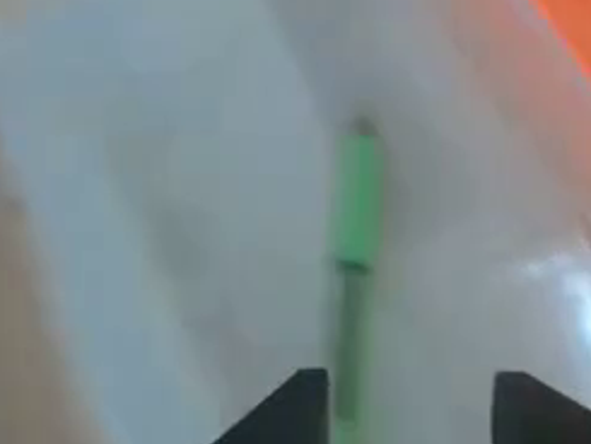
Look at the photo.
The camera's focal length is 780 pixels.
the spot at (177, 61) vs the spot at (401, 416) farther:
The spot at (177, 61).
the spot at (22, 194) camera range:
0.24 m.
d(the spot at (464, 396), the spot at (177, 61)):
0.13 m.
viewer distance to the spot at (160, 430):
0.21 m.
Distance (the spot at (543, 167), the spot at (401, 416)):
0.08 m.
